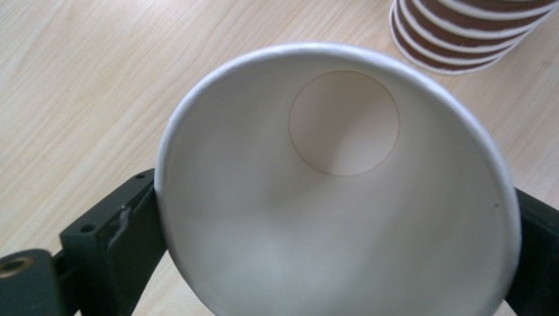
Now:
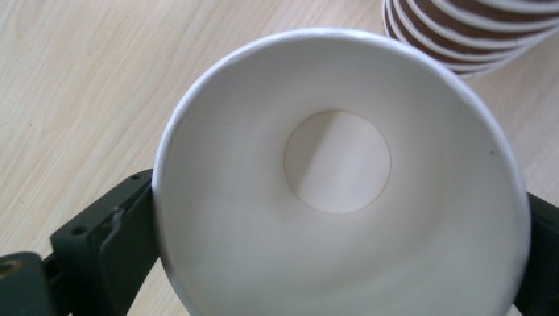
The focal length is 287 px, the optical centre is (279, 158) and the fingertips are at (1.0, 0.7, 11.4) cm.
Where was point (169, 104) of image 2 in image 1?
[197, 80]
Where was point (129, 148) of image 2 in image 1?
[156, 116]
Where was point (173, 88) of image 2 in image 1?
[203, 68]
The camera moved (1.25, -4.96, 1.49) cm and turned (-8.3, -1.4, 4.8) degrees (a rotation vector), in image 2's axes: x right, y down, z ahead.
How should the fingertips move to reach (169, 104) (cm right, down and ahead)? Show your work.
Match in image 1: (197, 80)
Lens distortion: small
Without the rotation = (197, 80) rotated by (8.3, 1.4, -4.8) degrees = (192, 41)
Shift in y = 41 - 104 = -63 px
Pixels from centre = 41 - 158 = -117 px
Depth = (focal length * move down - pixels from centre * move ahead) / shift = (287 * (-4.96) - (-117) * 1.49) / (-63) = (-1423.52 - (-174.33)) / (-63) = -1249.19 / (-63) = 19.8 cm
Right of the camera = (x - centre x) * depth / focal length = (169 - 279) * 19.8 / 287 = -7.6 cm
Down from the camera = (y - centre y) * depth / focal length = (104 - 158) * 19.8 / 287 = -3.7 cm
Offset = (right, down, depth) - fingertips = (-7.6, -3.7, 19.8) - (1.0, 0.7, 11.4) = (-8.6, -4.4, 8.4) cm
Would closing now pinch that exact spot? no
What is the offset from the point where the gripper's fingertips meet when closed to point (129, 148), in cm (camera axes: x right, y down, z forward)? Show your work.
Match in image 1: (156, 116)
Lens distortion: small
Without the rotation = (156, 116) rotated by (8.3, 1.4, -4.8) degrees = (156, 84)
Shift in y = 84 - 148 = -64 px
Pixels from centre = 84 - 158 = -74 px
Depth = (focal length * move down - pixels from centre * move ahead) / shift = (287 * (-4.96) - (-74) * 1.49) / (-64) = (-1423.52 - (-110.26)) / (-64) = -1313.26 / (-64) = 20.5 cm
Right of the camera = (x - centre x) * depth / focal length = (129 - 279) * 20.5 / 287 = -10.7 cm
Down from the camera = (y - centre y) * depth / focal length = (148 - 158) * 20.5 / 287 = -0.7 cm
Offset = (right, down, depth) - fingertips = (-10.7, -0.7, 20.5) - (1.0, 0.7, 11.4) = (-11.7, -1.4, 9.1) cm
Would closing now pinch that exact spot? no
